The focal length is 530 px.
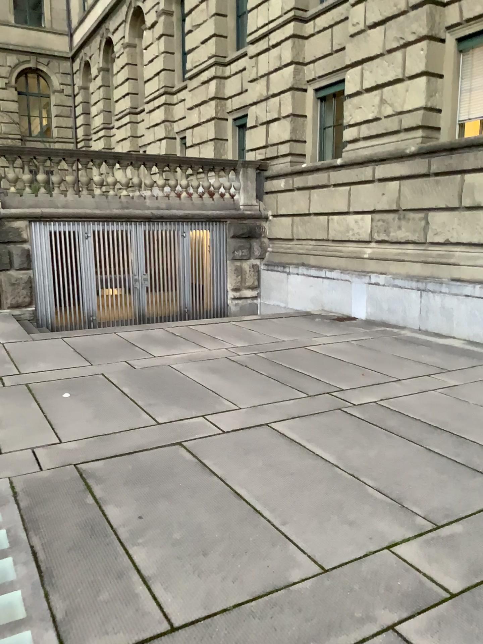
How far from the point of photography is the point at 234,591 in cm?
227

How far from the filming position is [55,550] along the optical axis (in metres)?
2.53

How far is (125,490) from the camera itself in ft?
10.3

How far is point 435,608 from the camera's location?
2.17 m

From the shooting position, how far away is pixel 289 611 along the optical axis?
7.05 ft

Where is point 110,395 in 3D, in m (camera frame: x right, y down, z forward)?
(-1.17, 0.72, 4.82)

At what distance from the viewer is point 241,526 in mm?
2766

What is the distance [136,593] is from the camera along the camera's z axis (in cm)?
225

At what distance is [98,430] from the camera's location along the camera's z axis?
4023mm

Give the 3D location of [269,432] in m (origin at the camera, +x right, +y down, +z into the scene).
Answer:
(0.22, 0.89, 4.04)

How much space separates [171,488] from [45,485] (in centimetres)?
74

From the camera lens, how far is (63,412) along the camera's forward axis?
4375mm

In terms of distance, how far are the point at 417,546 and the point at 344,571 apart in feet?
1.42

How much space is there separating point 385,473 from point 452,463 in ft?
1.64

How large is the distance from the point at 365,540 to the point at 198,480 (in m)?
1.08

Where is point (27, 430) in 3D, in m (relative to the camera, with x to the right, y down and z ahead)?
(-1.59, 0.86, 4.00)
